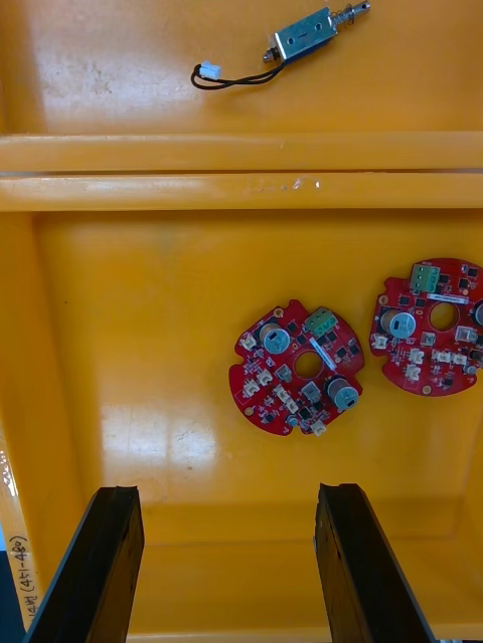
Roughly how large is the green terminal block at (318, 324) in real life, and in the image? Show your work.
Real size ~ 1.7 cm
Opposite edges: (311, 332), (330, 312)
Size in pixels = sqrt((330 - 311)**2 + (332 - 312)**2) = 28 px
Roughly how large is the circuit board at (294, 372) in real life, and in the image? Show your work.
Real size ~ 9.1 cm
Opposite edges: (246, 415), (348, 326)
Size in pixels = sqrt((348 - 246)**2 + (415 - 326)**2) = 135 px
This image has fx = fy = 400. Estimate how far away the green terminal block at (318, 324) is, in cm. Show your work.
Depth = focal length * real size / size in pixels = 400 * 1.7 / 28 = 24.3 cm
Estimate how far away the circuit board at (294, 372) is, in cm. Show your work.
Depth = focal length * real size / size in pixels = 400 * 9.1 / 135 = 27.0 cm
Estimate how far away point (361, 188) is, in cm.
17.4
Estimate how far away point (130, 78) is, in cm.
21.5
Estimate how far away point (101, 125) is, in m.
0.222
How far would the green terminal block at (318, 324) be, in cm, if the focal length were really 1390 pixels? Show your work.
Depth = focal length * real size / size in pixels = 1390 * 1.7 / 28 = 84.4 cm
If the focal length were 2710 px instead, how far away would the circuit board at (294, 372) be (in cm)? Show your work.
Depth = focal length * real size / size in pixels = 2710 * 9.1 / 135 = 182.7 cm
